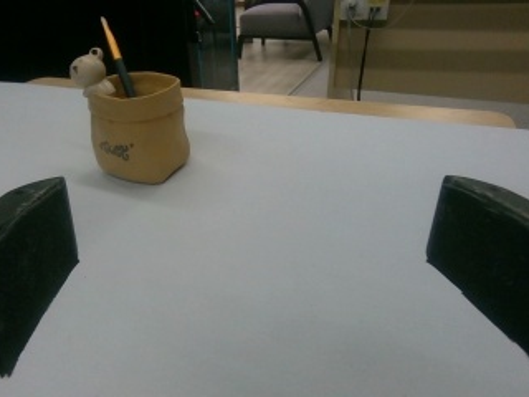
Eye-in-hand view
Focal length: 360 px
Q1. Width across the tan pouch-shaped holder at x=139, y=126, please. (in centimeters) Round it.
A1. About 8 cm

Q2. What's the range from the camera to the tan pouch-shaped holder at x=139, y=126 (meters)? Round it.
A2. About 0.28 m

